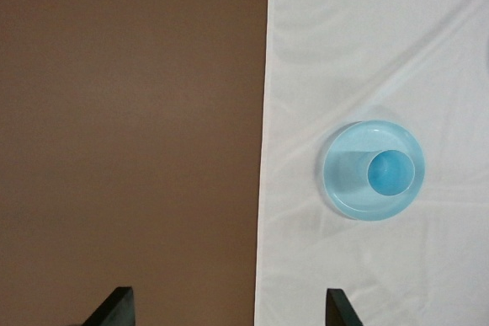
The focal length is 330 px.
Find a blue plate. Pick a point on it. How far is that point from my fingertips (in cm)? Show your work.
Where the fingertips would meet: at (229, 307), depth ≈ 16.4 cm
Blue plate: at (362, 203), depth ≈ 60.8 cm
Forward = object depth - fingertip depth = 60.8 - 16.4 = 44.4 cm
Right of the fingertips ≈ 22.0 cm
Down from the fingertips ≈ -2.6 cm
Straight-line distance = sqrt(forward^2 + right^2 + down^2) = sqrt(44.4^2 + 22.0^2 + (-2.6)^2) = 49.6 cm
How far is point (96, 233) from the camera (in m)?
0.64
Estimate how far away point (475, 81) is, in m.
0.57
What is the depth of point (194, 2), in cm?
56.0
